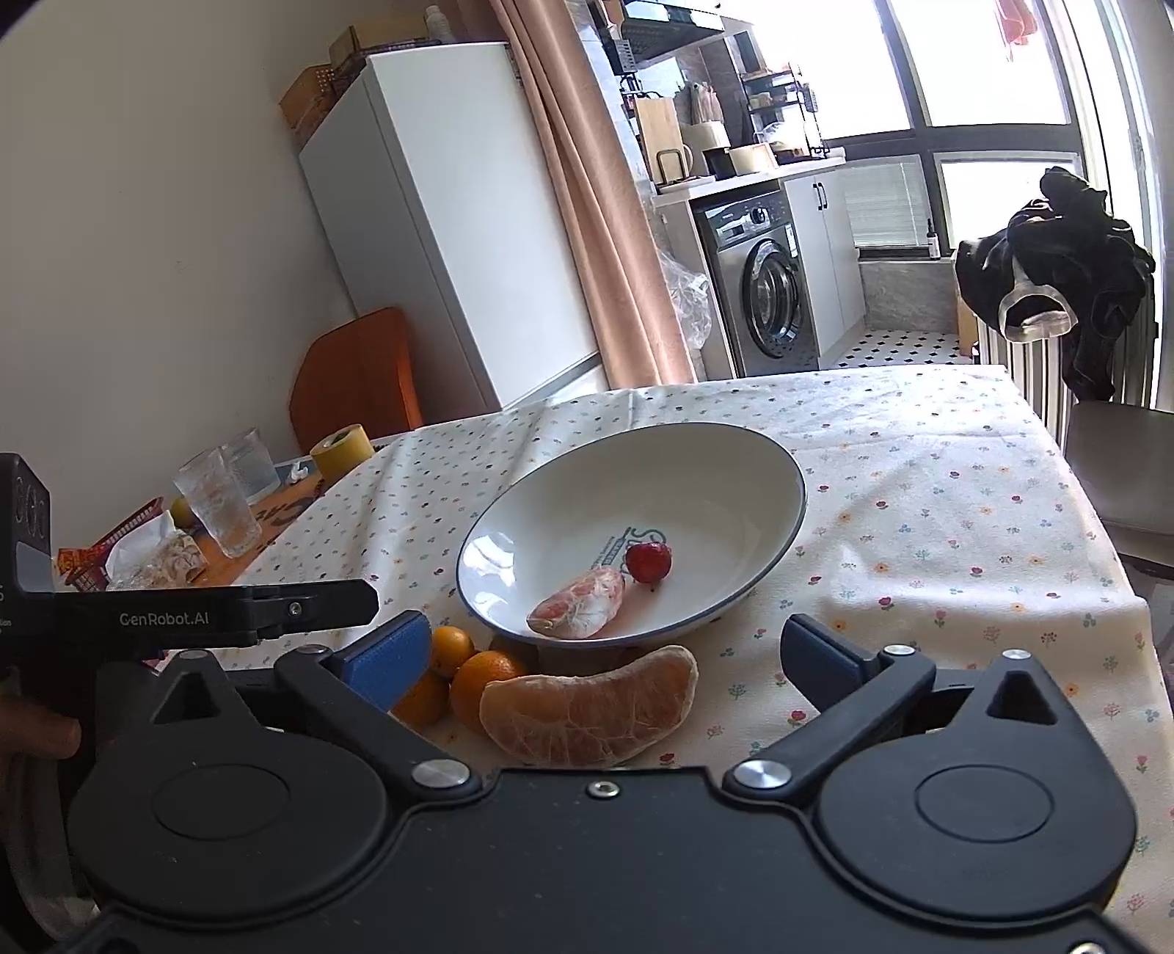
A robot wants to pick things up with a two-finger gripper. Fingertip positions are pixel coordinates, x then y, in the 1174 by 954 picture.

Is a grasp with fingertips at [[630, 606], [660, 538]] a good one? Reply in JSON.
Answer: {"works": false, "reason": "blocked"}

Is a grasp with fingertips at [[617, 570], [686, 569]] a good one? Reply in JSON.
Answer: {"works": true}

